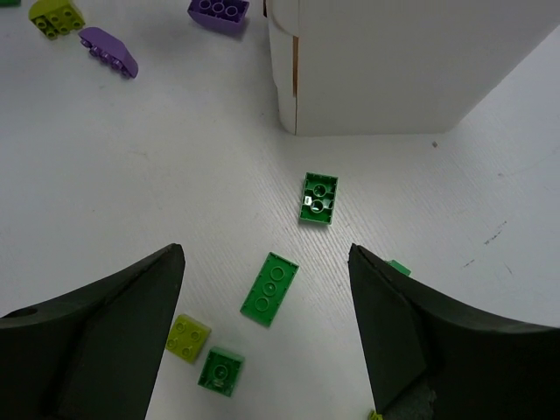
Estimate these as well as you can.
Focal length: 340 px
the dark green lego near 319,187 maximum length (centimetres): 4.6
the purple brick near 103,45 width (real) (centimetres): 3.0
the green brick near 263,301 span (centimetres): 6.5
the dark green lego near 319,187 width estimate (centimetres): 3.2
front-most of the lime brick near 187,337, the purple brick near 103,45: lime brick
